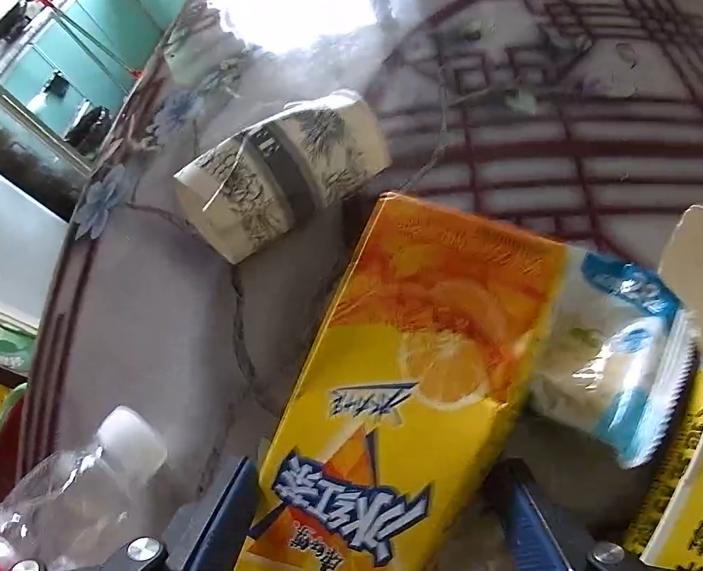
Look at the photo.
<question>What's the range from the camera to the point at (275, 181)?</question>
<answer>Estimated at 7.0 inches.</answer>
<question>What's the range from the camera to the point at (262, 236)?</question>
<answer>Estimated at 7.6 inches.</answer>
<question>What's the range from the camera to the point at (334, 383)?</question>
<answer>Estimated at 4.5 inches.</answer>
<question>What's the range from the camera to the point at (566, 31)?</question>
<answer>Estimated at 8.8 inches.</answer>
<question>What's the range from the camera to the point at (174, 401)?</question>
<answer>Estimated at 7.5 inches.</answer>
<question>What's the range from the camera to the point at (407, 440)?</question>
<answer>Estimated at 4.0 inches.</answer>
